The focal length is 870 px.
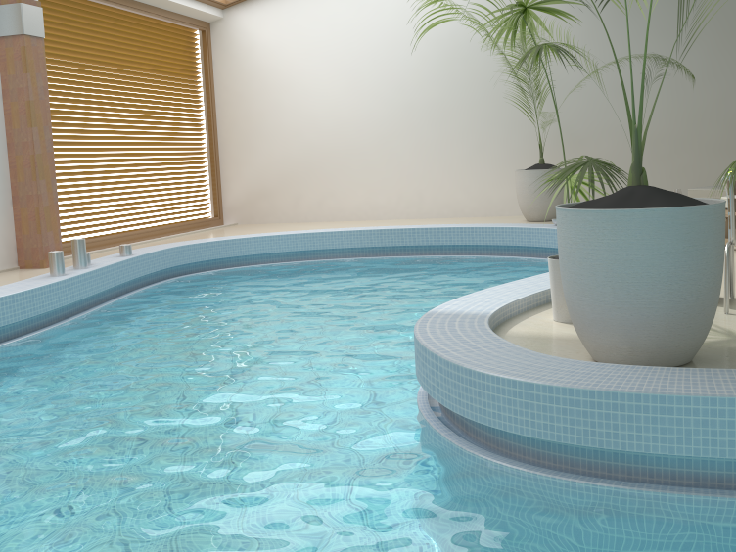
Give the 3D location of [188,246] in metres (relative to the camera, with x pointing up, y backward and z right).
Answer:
(0.32, -9.23, -1.91)

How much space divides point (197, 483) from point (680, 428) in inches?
66.3

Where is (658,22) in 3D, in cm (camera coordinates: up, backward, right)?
(326, -1103, 372)

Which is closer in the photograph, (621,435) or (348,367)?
(621,435)

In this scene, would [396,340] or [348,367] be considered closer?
[348,367]

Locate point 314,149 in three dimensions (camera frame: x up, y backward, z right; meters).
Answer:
(1.85, -12.58, -0.78)

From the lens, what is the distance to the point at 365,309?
6.61 meters

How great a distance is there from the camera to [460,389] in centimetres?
336

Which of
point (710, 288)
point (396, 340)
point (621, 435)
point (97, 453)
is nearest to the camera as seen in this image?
point (621, 435)

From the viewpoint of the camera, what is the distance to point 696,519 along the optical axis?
105 inches

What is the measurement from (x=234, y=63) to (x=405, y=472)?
10.5 m

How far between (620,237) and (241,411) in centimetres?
190

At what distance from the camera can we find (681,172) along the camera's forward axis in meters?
11.2

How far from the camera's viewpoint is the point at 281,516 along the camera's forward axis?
284 cm

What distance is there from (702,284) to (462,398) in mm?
1006

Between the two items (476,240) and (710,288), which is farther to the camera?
(476,240)

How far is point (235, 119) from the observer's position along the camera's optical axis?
42.2ft

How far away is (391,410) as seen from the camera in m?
3.95

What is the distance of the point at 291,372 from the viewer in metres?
4.76

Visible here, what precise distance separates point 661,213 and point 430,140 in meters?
9.04

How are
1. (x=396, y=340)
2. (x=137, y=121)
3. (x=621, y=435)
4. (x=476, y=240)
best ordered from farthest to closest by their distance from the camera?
(x=137, y=121) > (x=476, y=240) > (x=396, y=340) > (x=621, y=435)

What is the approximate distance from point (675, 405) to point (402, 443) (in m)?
1.12

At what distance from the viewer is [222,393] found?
4392 millimetres
